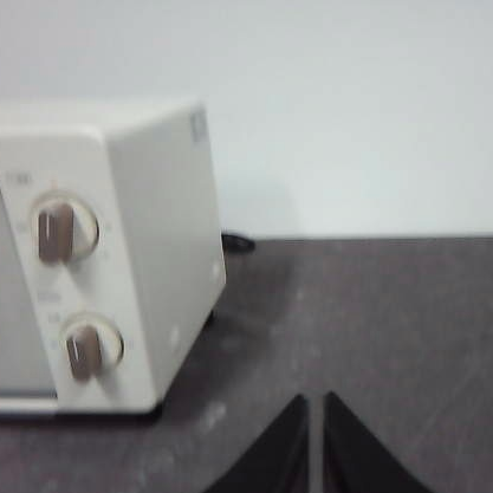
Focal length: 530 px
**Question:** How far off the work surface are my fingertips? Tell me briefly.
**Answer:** The tool tip's height over the work surface is 6.3 in.

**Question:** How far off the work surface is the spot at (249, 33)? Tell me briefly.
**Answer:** Relative to the work surface, the height of the spot at (249, 33) is 10.1 in.

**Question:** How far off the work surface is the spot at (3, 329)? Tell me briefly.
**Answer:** The spot at (3, 329) is 3.4 in above the work surface.

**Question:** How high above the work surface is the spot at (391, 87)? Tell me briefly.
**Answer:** The spot at (391, 87) is 7.7 in above the work surface.

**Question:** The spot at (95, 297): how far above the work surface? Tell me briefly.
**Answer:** Measured up from the work surface, the spot at (95, 297) is at 4.3 in.

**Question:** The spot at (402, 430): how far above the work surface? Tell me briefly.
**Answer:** The spot at (402, 430) is 0.0 in above the work surface.

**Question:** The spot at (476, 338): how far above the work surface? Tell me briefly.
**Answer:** Relative to the work surface, the height of the spot at (476, 338) is 0.0 in.

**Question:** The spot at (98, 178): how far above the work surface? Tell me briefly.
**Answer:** Measured up from the work surface, the spot at (98, 178) is at 7.0 in.

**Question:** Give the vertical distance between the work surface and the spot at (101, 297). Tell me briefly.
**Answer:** The spot at (101, 297) is 4.3 in above the work surface.

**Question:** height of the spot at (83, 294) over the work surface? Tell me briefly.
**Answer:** Relative to the work surface, the height of the spot at (83, 294) is 4.4 in.

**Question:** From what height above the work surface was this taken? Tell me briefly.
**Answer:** The lens's height over the work surface is 9.3 in.

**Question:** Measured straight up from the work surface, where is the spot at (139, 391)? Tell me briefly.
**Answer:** Relative to the work surface, the height of the spot at (139, 391) is 1.7 in.

